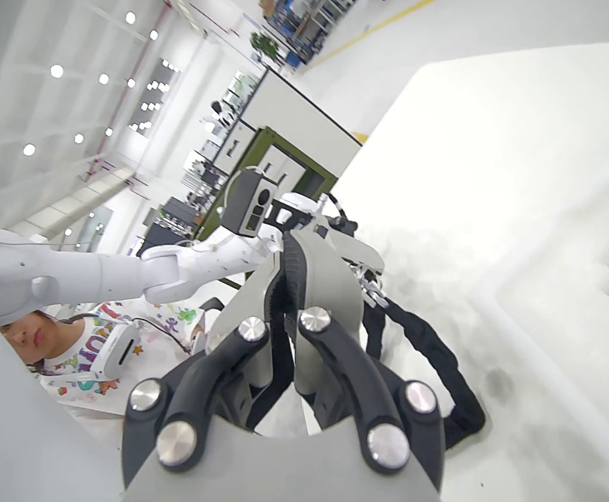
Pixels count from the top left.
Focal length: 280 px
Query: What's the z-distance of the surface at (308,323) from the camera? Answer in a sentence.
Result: The camera sees the surface at (308,323) at a depth of 8.6 cm.
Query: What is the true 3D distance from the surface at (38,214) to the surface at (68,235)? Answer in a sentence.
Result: Measured in 3D, the distance from the surface at (38,214) to the surface at (68,235) is 63.4 cm.
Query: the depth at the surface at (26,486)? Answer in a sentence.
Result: The camera is separated from the surface at (26,486) by 22.6 cm.
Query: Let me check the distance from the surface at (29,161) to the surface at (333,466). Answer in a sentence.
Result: The actual distance between the surface at (29,161) and the surface at (333,466) is close to 656.5 cm.
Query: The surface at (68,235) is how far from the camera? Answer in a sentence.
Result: The camera's distance to the surface at (68,235) comes out to 540.3 cm.
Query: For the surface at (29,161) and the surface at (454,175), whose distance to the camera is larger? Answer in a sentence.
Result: For the surface at (29,161) versus the surface at (454,175), the deeper object is the surface at (29,161).
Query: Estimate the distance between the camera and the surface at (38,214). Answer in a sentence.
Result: Relative to the camera, the surface at (38,214) sits at a depth of 503.8 cm.
